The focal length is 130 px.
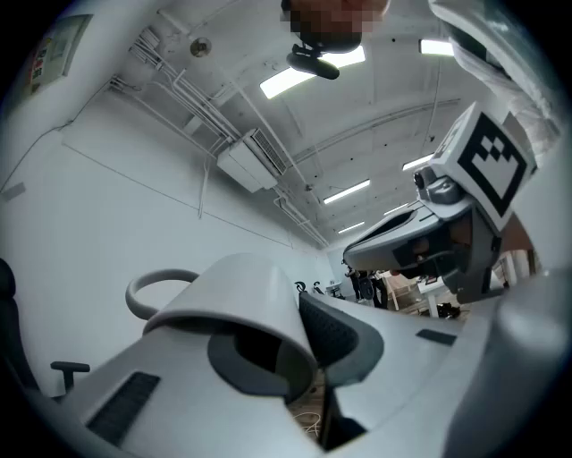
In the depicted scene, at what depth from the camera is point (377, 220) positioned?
5.576 meters

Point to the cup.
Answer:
(235, 300)

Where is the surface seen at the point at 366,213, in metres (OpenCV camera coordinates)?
(3.737, -0.739, 5.809)

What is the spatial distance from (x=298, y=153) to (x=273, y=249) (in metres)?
2.095

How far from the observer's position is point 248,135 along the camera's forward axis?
1.642 m

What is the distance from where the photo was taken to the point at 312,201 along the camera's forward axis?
4.701m

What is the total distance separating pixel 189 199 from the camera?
1409 mm

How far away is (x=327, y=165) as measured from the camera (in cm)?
327.8

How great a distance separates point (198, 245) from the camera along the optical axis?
1356 mm

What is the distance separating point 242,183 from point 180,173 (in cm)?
104.3

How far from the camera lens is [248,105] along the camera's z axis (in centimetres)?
161.0

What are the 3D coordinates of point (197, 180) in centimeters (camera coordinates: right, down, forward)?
(-124.8, -68.1, 162.3)

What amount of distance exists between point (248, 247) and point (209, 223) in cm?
74.2

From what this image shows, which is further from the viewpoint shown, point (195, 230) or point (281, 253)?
point (281, 253)

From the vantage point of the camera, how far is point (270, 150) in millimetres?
1920

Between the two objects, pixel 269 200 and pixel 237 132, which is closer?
pixel 237 132

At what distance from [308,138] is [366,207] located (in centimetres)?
494.0

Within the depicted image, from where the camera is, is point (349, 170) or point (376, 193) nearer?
point (349, 170)
